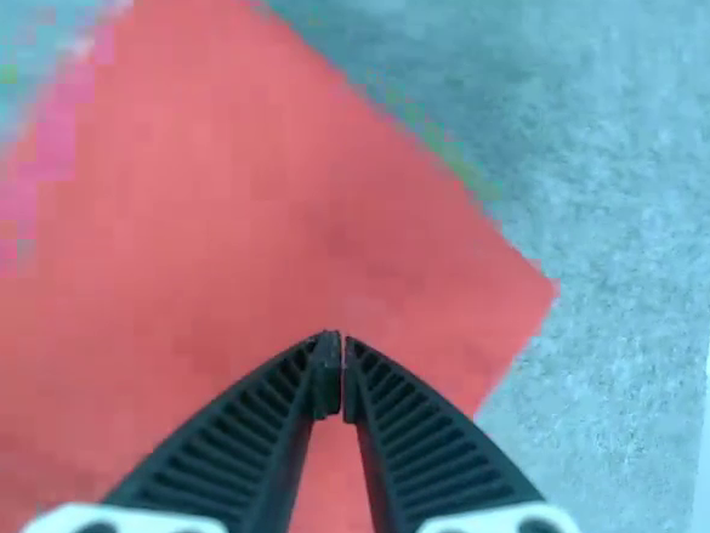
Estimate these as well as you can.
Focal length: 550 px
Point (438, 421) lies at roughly 0.101 metres from the camera.
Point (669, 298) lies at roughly 0.299 metres from the camera.
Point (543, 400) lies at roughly 0.284 metres from the camera.
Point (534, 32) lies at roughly 0.249 metres from the camera.
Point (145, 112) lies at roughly 0.190 metres from the camera.
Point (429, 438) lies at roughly 0.096 metres from the camera.
